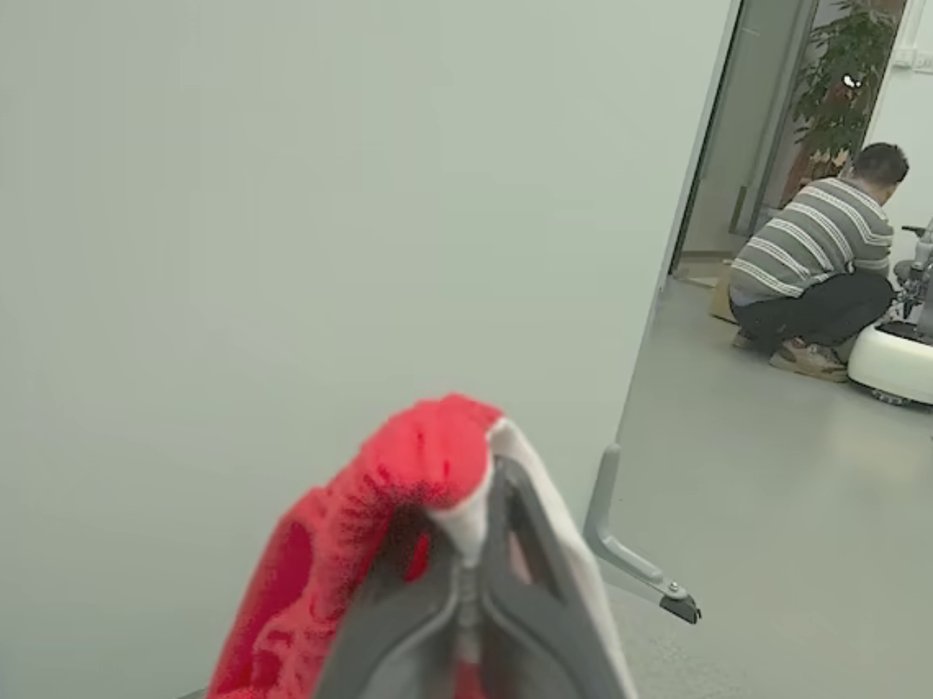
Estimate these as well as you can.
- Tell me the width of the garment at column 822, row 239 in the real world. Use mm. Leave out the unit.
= 295
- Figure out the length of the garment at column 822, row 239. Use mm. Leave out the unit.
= 477
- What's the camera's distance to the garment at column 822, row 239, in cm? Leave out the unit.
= 256.9
